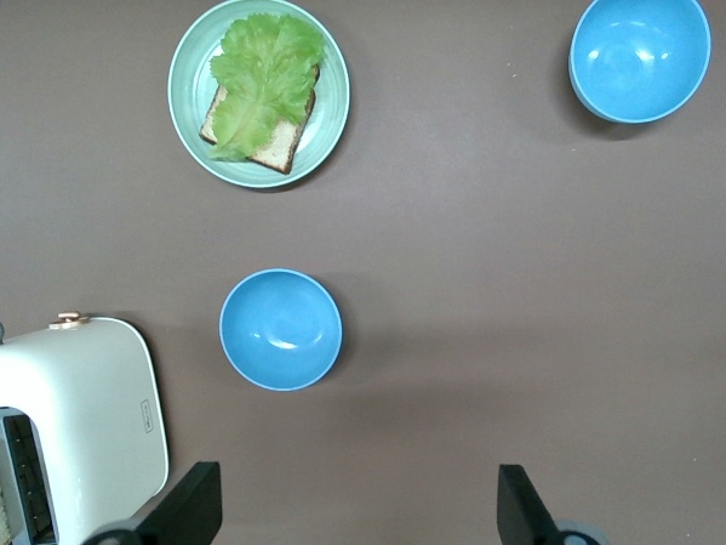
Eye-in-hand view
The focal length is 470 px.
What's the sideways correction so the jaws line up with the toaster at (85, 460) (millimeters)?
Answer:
For the toaster at (85, 460): 276 millimeters to the left.
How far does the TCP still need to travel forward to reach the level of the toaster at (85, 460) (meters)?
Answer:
0.261 meters more.
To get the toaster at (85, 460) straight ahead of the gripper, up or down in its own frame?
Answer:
In the gripper's own frame, pointing straight at the toaster at (85, 460) requires the gripper to move down.
